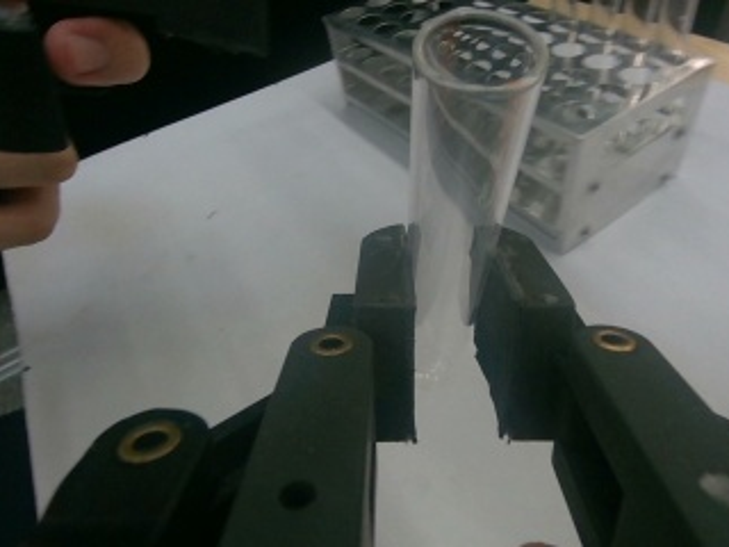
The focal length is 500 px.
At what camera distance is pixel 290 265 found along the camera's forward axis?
0.985ft

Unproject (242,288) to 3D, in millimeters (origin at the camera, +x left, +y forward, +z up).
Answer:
(70, 295, -9)

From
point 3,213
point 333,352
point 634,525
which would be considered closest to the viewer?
point 634,525

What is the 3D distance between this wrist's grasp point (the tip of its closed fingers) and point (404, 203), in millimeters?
215

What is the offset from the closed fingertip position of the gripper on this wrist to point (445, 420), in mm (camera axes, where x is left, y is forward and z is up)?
(-17, 103, -58)

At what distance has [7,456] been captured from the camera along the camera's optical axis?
0.977 ft

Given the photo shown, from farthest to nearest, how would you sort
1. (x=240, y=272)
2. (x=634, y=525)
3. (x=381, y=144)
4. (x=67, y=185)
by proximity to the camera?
(x=67, y=185) → (x=381, y=144) → (x=240, y=272) → (x=634, y=525)

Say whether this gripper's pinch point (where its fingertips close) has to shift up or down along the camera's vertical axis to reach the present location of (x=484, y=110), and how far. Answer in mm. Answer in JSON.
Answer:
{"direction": "up", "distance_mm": 27}

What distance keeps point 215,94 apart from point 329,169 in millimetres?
222

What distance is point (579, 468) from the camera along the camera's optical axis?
0.070 metres

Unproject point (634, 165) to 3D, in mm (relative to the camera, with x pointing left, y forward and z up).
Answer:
(-144, 252, 58)

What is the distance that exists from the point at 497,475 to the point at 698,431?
6.13 inches

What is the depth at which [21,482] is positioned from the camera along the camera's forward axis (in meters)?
0.284

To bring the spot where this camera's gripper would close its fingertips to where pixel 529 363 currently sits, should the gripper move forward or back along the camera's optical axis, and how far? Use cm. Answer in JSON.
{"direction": "back", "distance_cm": 3.4}

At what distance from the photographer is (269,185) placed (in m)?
0.361

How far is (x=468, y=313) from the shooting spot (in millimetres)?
91

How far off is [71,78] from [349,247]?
6.67 inches

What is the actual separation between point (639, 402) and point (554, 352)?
1.9cm

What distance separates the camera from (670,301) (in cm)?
23.1

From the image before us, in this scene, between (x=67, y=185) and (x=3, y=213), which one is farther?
(x=67, y=185)

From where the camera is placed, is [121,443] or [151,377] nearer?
[121,443]

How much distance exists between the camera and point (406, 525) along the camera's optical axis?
188 millimetres

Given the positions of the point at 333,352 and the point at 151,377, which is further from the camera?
the point at 151,377

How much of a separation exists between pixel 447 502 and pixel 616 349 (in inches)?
5.73

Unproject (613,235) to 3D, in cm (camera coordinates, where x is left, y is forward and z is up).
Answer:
(-14.1, 26.7, 2.1)

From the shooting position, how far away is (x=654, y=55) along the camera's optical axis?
0.813ft

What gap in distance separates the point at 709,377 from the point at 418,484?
13.4 cm
